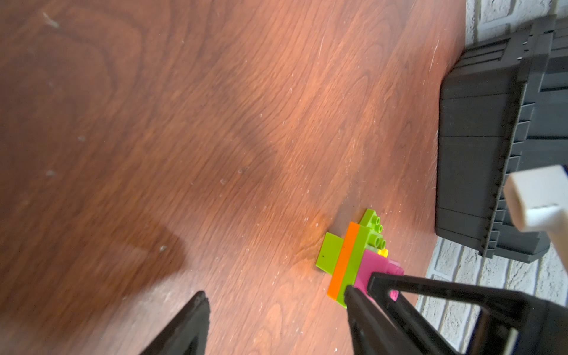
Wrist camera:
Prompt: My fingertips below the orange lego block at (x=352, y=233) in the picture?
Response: Yes.

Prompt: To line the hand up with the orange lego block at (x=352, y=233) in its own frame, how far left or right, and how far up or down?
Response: The gripper should go 65mm right and 29mm down.

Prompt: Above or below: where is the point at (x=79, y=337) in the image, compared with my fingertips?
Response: In the image, the point at (x=79, y=337) is below the fingertips.

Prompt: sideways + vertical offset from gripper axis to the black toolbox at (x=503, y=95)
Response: Shift 332mm right and 64mm up.

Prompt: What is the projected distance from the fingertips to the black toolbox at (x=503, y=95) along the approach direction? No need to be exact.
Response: 254mm forward.

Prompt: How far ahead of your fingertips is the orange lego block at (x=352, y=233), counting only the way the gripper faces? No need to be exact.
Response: Still 77mm.

